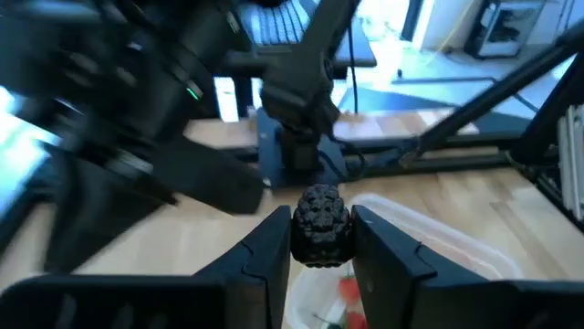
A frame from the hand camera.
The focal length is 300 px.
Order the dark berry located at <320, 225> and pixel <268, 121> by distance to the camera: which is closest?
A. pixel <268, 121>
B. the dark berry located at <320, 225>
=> B
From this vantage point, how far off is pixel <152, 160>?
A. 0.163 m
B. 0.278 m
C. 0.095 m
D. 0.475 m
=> A
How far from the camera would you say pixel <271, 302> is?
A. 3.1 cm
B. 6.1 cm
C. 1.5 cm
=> B
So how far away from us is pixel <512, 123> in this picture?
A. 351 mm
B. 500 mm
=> B
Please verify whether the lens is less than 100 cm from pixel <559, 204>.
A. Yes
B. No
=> A
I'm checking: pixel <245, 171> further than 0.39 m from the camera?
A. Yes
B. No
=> B
